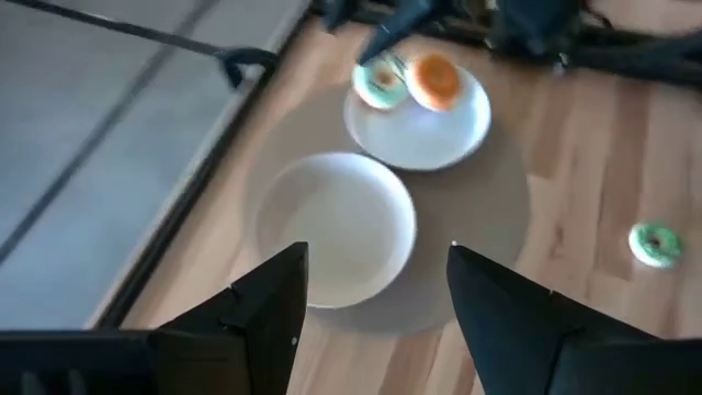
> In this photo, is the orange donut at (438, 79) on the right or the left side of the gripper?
Right.
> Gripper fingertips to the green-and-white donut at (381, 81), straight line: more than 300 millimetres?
Yes.
